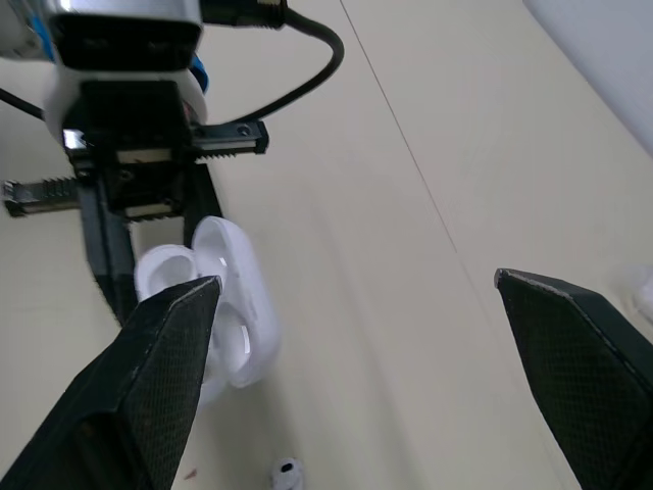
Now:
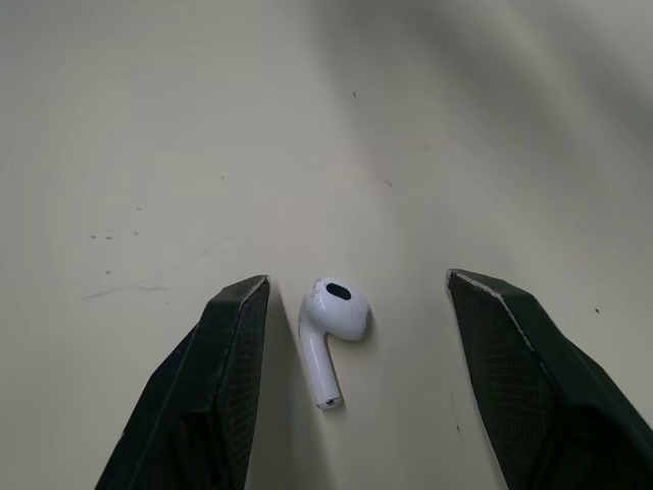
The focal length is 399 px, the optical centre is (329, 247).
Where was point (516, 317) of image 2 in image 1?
on the gripper
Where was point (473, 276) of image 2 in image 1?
on the gripper
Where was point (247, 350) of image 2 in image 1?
on the gripper
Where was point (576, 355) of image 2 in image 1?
on the gripper
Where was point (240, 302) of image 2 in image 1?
on the gripper
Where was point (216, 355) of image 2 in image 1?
on the gripper
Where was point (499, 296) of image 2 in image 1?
on the gripper
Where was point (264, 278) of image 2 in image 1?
on the gripper
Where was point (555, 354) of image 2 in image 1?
on the gripper
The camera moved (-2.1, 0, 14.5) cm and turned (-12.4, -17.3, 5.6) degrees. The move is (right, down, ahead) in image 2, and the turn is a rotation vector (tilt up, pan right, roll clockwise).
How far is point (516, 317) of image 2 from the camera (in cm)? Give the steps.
Match in image 1: it moves with the camera, so can't triangulate
Estimated depth ≈ 7.0 cm
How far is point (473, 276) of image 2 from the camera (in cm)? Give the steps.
Match in image 1: it moves with the camera, so can't triangulate
Estimated depth ≈ 9.5 cm
